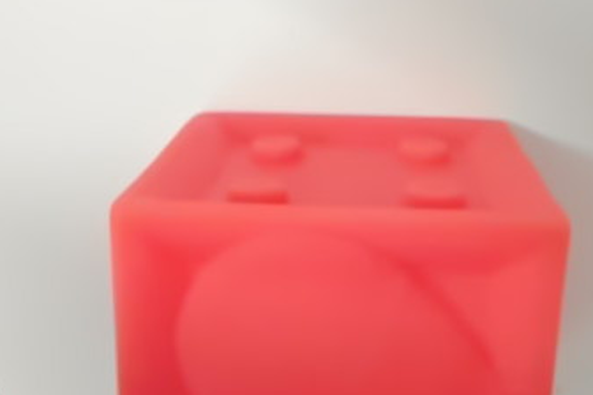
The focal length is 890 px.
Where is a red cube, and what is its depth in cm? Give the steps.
Position in the image: (341, 283)
Edge pixels: (119, 347), (553, 357)
Span in the image = √((553 - 119)² + (357 - 347)²) = 434 px
Real span ≈ 5.2 cm
Depth = focal length × real span / span in the image = 890 × 5.2 / 434 = 10.7 cm
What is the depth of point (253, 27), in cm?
14.8
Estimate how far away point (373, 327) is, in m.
0.107
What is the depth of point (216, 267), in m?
0.104
